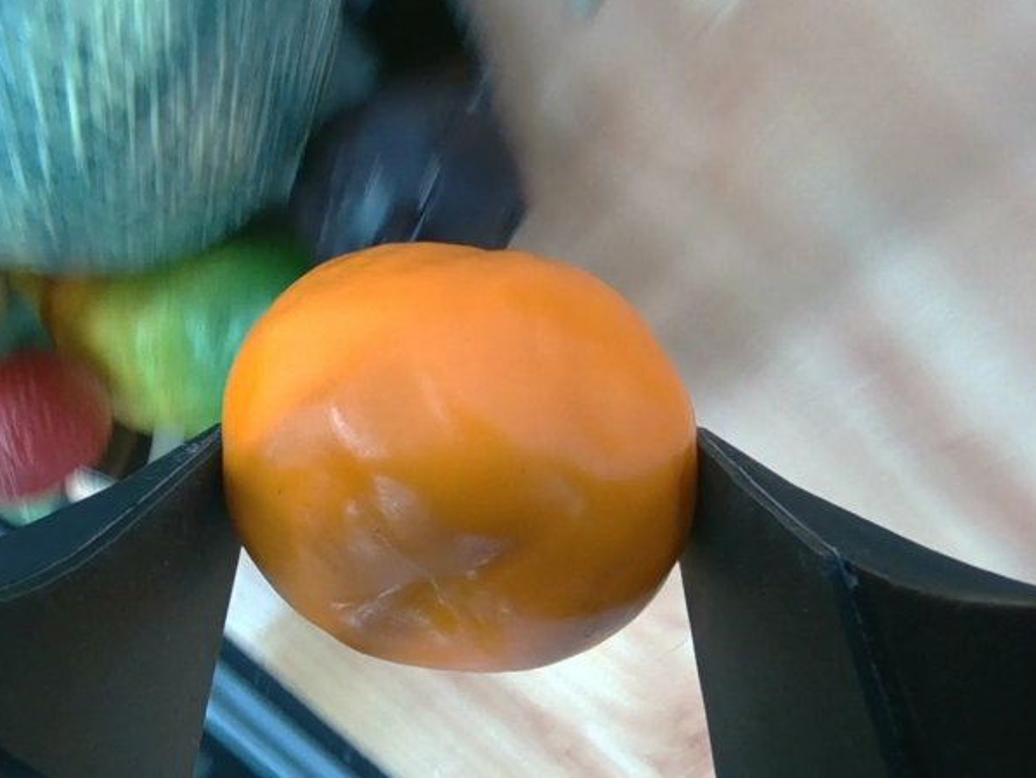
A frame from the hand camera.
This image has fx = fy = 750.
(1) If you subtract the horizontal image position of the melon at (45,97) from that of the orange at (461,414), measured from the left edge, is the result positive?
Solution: yes
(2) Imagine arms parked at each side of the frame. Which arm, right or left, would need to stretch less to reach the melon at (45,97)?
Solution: left
